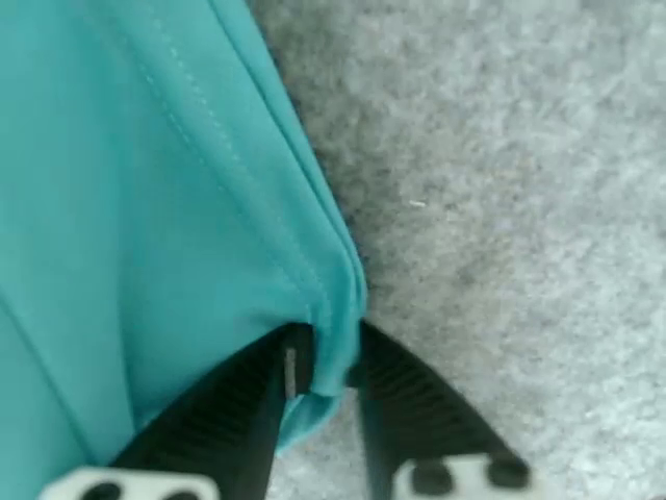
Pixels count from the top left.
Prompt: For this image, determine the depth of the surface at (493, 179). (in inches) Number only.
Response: 4.2

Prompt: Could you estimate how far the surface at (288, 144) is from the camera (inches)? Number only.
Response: 3.8

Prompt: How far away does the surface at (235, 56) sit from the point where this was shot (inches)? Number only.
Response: 3.4

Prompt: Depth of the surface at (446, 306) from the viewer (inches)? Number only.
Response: 4.8

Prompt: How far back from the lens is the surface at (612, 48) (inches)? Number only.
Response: 3.7

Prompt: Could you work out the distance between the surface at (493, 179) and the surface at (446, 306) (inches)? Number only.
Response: 1.4

